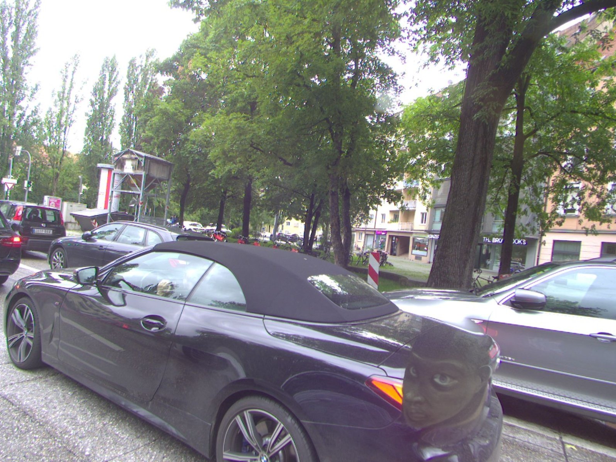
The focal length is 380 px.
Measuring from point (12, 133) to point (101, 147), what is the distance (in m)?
13.4

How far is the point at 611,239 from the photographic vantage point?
86.8 feet

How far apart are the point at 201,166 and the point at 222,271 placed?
16845 millimetres

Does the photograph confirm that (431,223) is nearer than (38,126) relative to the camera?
Yes

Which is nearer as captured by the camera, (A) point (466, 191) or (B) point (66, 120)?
(A) point (466, 191)

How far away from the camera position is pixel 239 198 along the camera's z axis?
31354 millimetres

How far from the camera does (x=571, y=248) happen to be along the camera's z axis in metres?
29.1

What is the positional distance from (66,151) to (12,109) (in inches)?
425

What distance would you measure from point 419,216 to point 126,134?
176 feet

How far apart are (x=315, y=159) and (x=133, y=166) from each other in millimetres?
10468

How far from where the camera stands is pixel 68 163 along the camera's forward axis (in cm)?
6168

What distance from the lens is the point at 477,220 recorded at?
9.62 metres

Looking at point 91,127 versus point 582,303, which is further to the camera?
point 91,127

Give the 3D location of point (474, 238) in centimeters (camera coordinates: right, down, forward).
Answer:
(415, 20, 964)

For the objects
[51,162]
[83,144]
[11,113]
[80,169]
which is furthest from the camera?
[80,169]

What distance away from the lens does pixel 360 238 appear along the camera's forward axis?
60.8 meters

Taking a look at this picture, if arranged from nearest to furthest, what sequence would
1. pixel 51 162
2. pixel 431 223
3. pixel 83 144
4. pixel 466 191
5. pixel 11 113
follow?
pixel 466 191
pixel 431 223
pixel 11 113
pixel 51 162
pixel 83 144

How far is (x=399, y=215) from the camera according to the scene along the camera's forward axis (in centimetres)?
5034

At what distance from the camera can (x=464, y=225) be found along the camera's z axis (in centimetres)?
964

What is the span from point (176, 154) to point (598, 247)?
28711 mm

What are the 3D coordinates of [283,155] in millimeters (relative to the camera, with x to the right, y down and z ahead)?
(-816, -2366, 12455)

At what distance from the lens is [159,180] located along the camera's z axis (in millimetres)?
19301

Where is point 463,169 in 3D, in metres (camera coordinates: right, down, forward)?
(3.95, -1.48, 9.91)
